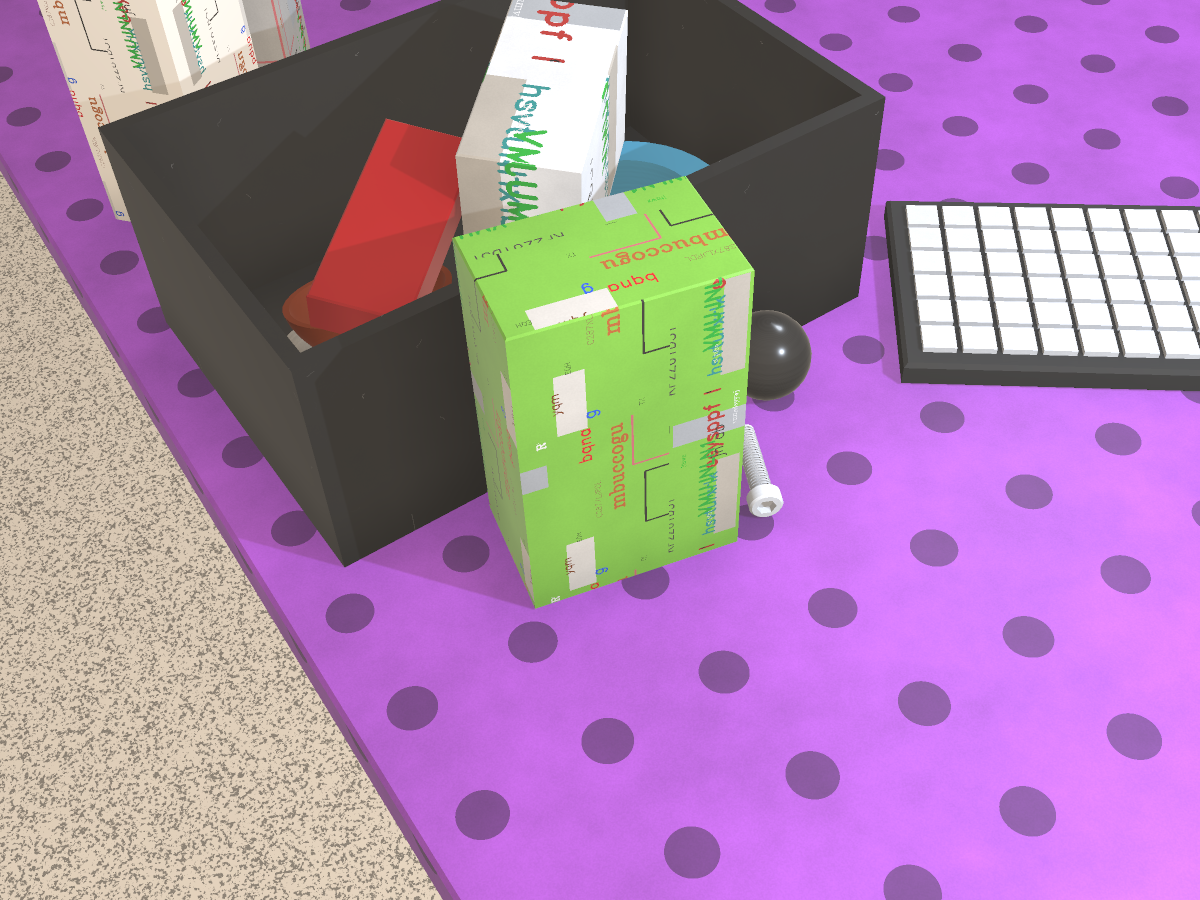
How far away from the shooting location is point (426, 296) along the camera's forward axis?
55.1cm

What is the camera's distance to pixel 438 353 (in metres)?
0.565

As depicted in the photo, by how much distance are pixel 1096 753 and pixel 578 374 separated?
24.9cm

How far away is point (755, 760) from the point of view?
54.2 centimetres

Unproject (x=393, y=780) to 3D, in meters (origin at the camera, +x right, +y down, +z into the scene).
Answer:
(-0.080, 0.128, 0.541)

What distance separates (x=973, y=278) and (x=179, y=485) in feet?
3.683

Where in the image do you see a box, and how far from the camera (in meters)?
[609,383], 0.513 meters

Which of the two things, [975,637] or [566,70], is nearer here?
[975,637]

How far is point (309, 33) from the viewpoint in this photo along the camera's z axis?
0.915 metres

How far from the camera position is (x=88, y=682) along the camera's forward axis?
55.78 inches

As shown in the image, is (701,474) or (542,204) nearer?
(701,474)

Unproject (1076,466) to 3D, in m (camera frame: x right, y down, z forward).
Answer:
(0.219, 0.008, 0.639)

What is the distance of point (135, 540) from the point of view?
1.542 m

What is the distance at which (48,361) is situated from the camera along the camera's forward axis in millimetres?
1744

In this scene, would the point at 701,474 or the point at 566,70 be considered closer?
the point at 701,474

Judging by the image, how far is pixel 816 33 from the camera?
895mm

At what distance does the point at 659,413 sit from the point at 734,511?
0.270 feet

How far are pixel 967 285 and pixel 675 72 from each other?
7.80 inches
